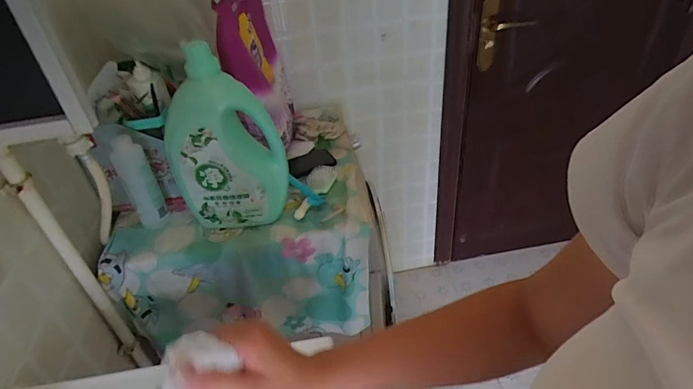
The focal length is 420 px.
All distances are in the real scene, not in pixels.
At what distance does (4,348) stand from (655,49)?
185.5cm

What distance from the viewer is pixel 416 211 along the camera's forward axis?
1.691 m

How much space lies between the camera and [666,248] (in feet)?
0.601

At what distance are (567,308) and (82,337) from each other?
2.776 feet

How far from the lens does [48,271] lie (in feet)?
2.401

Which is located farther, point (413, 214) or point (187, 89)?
point (413, 214)

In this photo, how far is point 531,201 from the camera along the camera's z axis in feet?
5.714

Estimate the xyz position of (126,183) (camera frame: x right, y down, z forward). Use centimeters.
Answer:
(-45.6, -2.3, 86.4)

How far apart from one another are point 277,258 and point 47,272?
405 mm

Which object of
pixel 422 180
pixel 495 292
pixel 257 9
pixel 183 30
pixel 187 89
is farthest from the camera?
pixel 422 180

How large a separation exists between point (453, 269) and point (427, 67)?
0.972m

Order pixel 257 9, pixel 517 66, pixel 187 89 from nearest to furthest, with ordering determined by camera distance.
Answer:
pixel 187 89 → pixel 257 9 → pixel 517 66

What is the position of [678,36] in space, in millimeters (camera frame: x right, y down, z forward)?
(1082, -516, 1359)

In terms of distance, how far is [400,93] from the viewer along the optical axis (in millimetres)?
1322

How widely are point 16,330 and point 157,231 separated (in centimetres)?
30.8

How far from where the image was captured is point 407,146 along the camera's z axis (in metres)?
1.485

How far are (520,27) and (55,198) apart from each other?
4.024ft

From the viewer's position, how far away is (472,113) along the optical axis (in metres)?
1.371

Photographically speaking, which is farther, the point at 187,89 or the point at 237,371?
the point at 187,89

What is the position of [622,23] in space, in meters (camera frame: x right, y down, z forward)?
(0.929, -0.577, 1.405)

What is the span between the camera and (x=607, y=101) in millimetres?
1521

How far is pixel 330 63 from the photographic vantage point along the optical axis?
4.141 ft

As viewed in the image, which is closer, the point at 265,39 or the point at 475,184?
the point at 265,39
